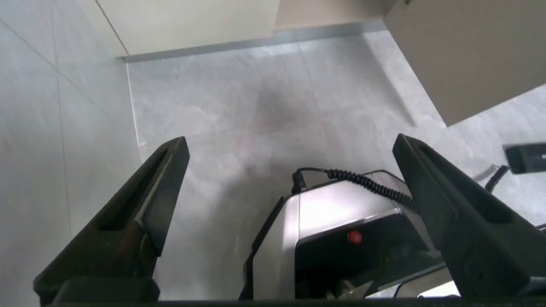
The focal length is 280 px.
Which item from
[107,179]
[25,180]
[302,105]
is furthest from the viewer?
[302,105]

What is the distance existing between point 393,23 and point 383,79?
0.19 metres

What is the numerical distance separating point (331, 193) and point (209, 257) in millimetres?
397

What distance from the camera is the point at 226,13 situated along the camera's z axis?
67.8 cm

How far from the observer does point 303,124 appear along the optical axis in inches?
35.21

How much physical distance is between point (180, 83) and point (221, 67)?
14.0 cm

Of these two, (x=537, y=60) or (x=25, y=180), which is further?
(x=537, y=60)

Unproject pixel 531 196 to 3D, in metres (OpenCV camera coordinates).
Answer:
(0.891, 0.133, 0.949)

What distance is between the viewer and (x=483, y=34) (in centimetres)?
64.7

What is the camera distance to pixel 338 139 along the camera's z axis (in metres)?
0.90

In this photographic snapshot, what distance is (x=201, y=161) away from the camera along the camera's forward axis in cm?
81.2

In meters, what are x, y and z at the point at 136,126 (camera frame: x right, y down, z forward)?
(-0.392, -0.090, 0.797)

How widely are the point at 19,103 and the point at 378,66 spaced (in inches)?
38.96

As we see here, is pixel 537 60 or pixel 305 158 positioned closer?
pixel 537 60

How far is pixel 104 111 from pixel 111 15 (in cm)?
20.3

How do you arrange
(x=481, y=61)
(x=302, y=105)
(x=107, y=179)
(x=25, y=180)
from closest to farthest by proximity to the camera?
(x=25, y=180), (x=107, y=179), (x=481, y=61), (x=302, y=105)

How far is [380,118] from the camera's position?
944 mm

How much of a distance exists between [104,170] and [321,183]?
44.4 centimetres

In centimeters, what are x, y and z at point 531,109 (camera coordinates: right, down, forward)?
(98.9, -18.5, 105.3)

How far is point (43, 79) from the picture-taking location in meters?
0.41

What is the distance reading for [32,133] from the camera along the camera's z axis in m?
0.37

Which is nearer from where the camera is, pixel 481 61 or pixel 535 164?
pixel 481 61

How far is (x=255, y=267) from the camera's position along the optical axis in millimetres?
543
